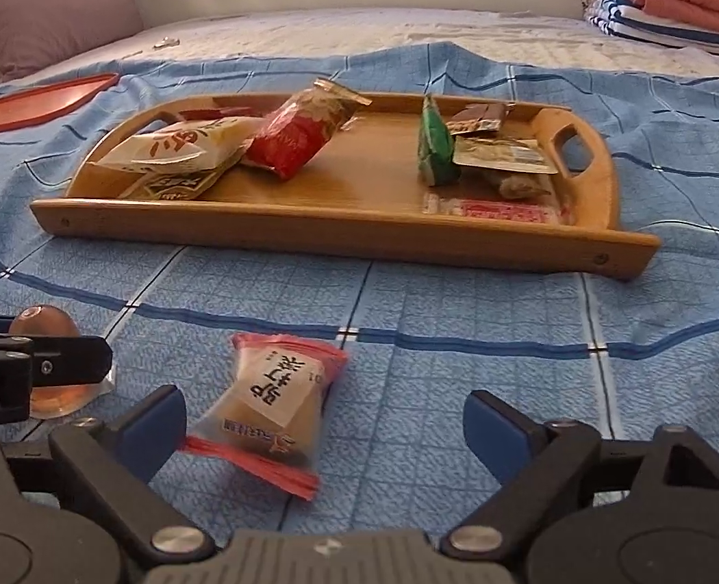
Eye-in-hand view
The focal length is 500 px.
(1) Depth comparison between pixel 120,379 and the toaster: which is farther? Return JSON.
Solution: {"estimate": null}
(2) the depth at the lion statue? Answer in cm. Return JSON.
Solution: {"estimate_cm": null}
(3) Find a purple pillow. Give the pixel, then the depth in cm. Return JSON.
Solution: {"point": [51, 5], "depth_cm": 113.9}
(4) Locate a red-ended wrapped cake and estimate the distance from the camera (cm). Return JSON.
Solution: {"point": [276, 405], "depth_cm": 16.1}
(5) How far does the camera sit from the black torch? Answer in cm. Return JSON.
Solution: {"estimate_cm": null}
